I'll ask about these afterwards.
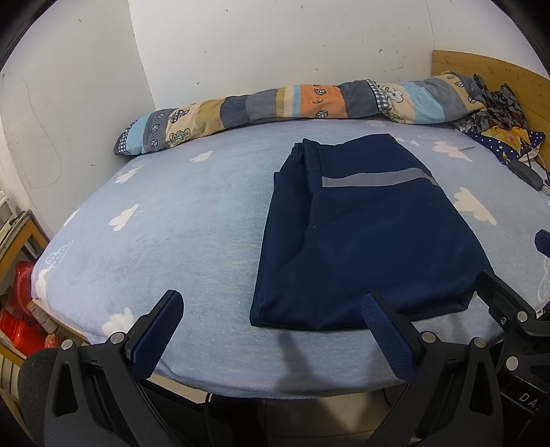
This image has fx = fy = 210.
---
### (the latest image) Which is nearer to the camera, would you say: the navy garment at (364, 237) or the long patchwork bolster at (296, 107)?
navy garment

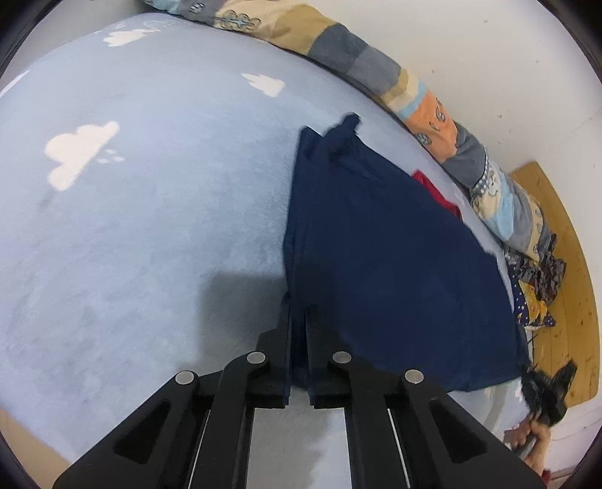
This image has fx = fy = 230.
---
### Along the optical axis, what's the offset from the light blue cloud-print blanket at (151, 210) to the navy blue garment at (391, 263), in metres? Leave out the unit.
0.077

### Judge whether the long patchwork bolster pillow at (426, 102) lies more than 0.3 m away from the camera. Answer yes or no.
yes

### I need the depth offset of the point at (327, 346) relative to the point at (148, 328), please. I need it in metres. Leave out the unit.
-0.031

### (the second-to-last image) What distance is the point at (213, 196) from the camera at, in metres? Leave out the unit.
0.383

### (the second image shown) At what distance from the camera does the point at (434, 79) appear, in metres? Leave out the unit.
0.703

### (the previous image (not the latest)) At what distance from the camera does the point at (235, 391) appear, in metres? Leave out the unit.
0.152

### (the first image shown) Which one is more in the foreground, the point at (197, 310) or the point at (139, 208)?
point at (197, 310)

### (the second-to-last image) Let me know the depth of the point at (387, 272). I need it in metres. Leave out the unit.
0.170

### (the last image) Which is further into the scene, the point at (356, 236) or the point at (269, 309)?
point at (356, 236)

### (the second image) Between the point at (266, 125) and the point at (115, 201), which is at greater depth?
point at (266, 125)

